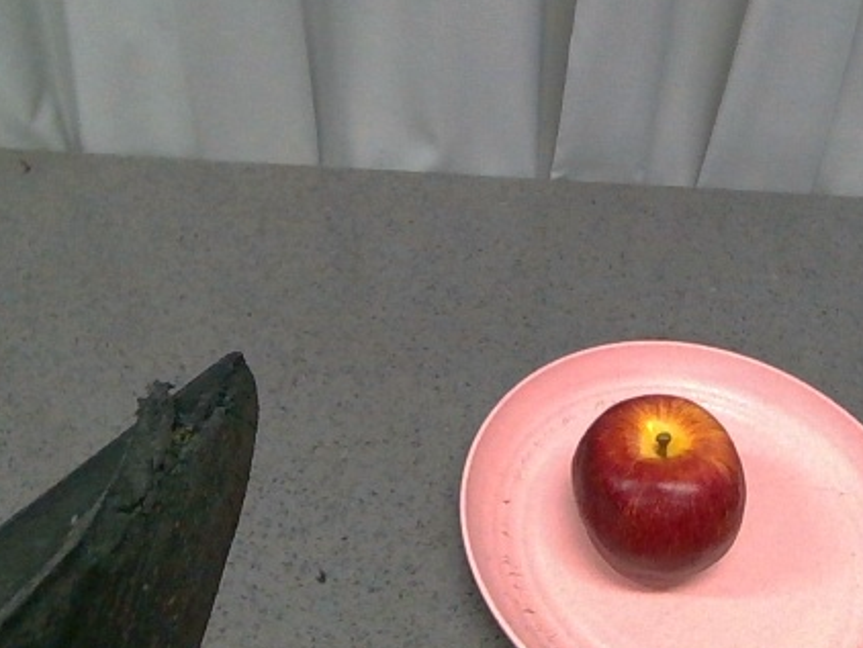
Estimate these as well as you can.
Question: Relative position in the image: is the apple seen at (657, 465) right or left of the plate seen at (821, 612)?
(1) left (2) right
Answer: 1

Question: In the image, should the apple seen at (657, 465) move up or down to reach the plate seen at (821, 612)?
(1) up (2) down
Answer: 2

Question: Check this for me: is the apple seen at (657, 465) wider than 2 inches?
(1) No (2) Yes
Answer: 2

